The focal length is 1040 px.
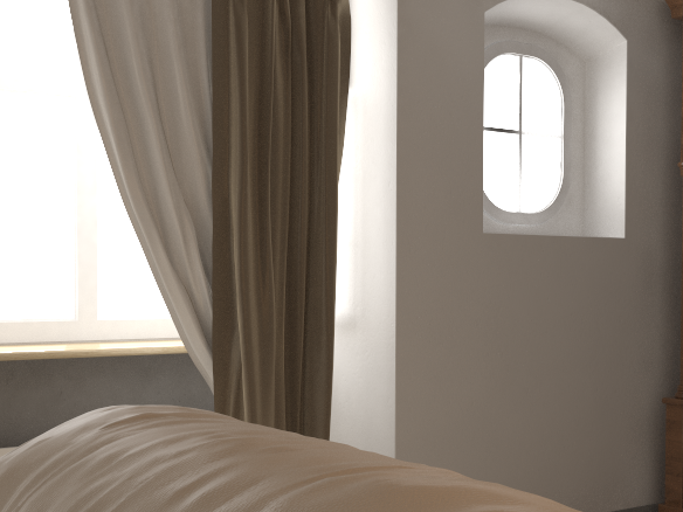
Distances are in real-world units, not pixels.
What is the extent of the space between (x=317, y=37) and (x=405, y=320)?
3.51ft

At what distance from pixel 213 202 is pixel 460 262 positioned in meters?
1.00

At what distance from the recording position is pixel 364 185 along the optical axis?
13.1ft

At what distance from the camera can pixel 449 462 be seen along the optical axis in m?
3.91

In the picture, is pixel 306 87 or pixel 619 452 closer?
pixel 306 87

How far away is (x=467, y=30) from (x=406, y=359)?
128 centimetres

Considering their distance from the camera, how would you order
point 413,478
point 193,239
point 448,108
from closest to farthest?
point 413,478
point 193,239
point 448,108

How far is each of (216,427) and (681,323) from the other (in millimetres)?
3584

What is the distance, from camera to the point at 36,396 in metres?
3.99

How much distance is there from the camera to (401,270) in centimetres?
381

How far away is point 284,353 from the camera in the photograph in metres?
3.73

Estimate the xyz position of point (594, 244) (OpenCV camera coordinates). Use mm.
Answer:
(1072, -48, 4342)

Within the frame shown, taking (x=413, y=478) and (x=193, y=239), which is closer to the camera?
(x=413, y=478)

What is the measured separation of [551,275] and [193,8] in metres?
1.75

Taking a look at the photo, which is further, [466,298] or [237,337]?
[466,298]

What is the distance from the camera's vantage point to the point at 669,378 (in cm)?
459

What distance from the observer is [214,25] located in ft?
11.6

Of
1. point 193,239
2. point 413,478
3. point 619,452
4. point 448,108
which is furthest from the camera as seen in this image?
point 619,452

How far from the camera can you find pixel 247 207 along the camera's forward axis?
3511 mm

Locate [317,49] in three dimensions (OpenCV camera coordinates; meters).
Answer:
(-0.08, -0.74, 3.76)

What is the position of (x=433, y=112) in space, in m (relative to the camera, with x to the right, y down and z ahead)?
(0.34, -0.53, 3.89)

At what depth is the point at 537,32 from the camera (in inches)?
177

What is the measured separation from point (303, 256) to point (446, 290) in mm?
584
